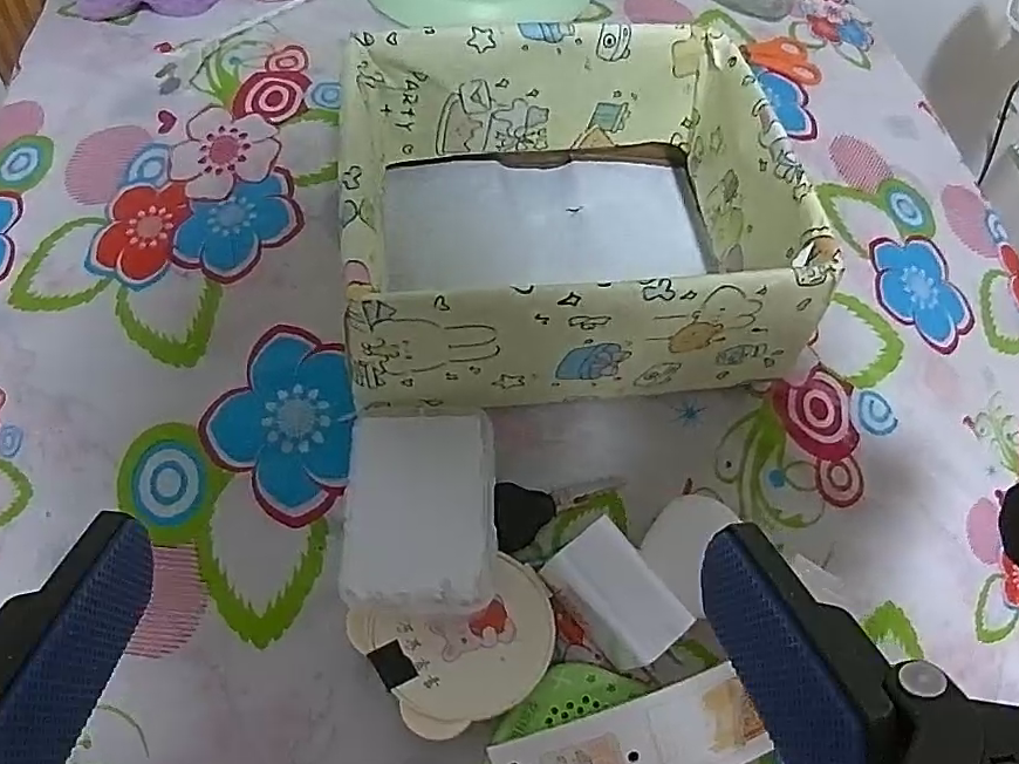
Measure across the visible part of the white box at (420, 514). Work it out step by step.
Real size ≈ 5.7 cm
Endpoints: (344, 514), (492, 514)
Size in pixels = 492 − 344 = 148 px
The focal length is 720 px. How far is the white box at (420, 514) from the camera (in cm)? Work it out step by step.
Depth = focal length × real size / size in pixels = 720 × 5.7 / 148 = 27.7 cm
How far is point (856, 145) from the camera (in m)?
0.43
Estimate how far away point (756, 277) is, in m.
0.25
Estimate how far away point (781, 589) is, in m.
0.09
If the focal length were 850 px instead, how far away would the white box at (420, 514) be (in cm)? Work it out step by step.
Depth = focal length × real size / size in pixels = 850 × 5.7 / 148 = 32.7 cm
